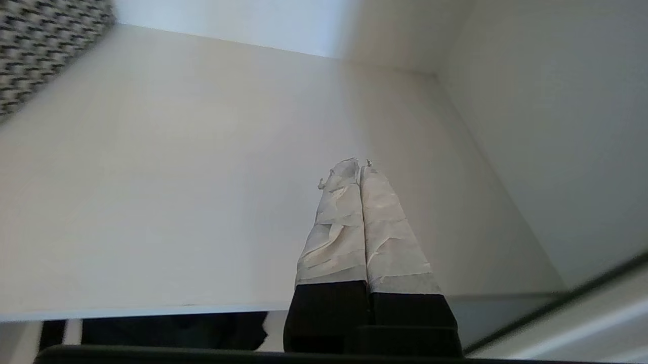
Operator: Tell me how far into the scene pixel 602,287 sits, measured from the camera.
Robot: 353mm.
Operator: Could you work out the distance between pixel 142,109 and pixel 483,271?
Robot: 502mm.
Operator: What's the depth of pixel 166,20 in this frame?
Robot: 572mm.
Operator: How long would a straight line from pixel 126,225 to pixel 602,287 be?
Robot: 507mm.
Operator: How much farther away does pixel 142,109 sit than pixel 126,225?
Robot: 126mm.
Operator: Identify the one closer to the camera: pixel 487,201 or pixel 483,271.
Robot: Pixel 483,271.
